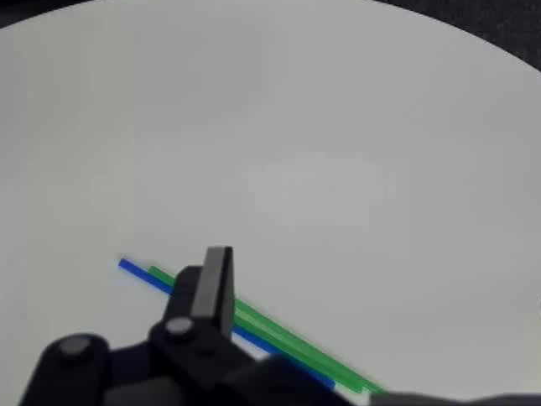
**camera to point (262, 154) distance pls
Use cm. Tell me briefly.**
The distance between the lens and point (262, 154) is 55.6 centimeters.

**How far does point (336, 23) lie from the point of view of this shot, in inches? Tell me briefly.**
From the lens, point (336, 23) is about 21.7 inches away.

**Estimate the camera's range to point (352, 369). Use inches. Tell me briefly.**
Point (352, 369) appears at a camera distance of 23.2 inches.

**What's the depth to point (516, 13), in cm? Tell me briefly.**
From the viewpoint of this photo, point (516, 13) is 146.0 centimeters away.

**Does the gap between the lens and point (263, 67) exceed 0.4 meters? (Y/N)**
Y

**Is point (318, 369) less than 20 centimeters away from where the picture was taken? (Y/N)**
N

